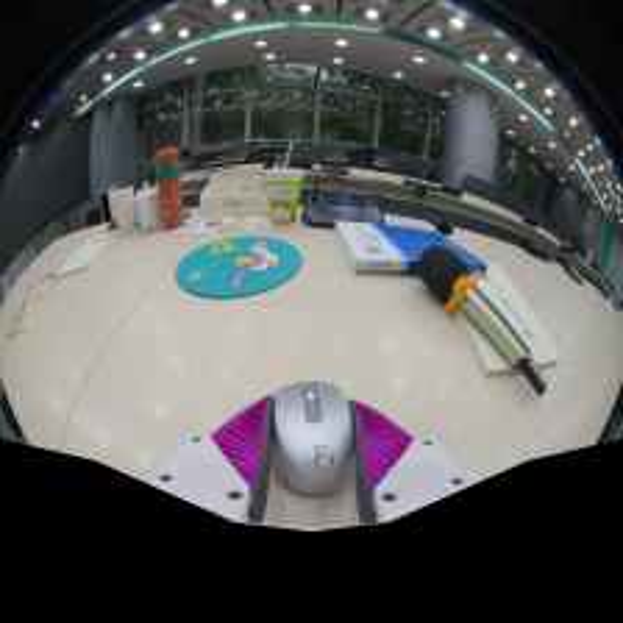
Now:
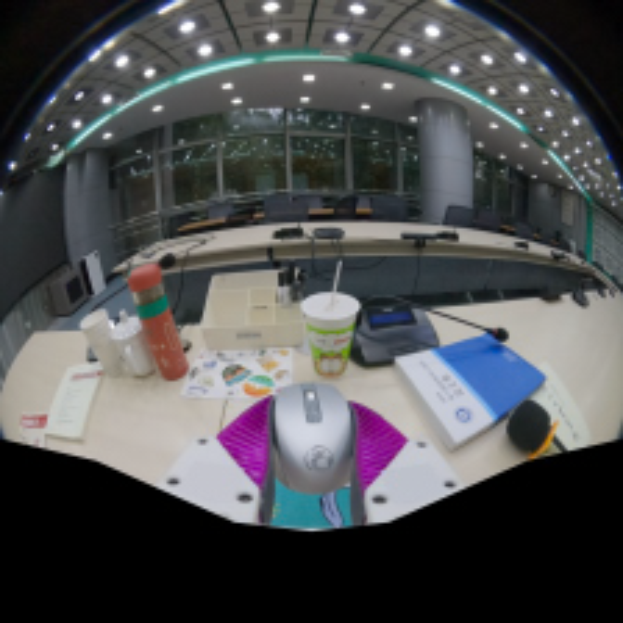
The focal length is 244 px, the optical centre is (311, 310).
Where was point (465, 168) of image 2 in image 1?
[490, 147]
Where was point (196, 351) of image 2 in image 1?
[192, 217]
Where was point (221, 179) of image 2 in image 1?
[248, 125]
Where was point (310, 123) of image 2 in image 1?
[346, 84]
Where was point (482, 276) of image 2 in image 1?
hidden
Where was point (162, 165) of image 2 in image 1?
[192, 110]
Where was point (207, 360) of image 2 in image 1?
[198, 219]
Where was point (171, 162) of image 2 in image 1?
[200, 108]
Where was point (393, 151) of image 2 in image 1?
[424, 120]
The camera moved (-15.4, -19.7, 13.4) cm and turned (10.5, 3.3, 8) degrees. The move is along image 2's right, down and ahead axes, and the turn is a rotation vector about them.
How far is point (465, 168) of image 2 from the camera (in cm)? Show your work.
Same point in image 1: (490, 147)
Lens distortion: too large to triangulate
Estimated depth ≈ 277.9 cm
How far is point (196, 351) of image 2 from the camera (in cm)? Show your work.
Same point in image 1: (192, 217)
Lens distortion: too large to triangulate
Estimated depth ≈ 49.5 cm
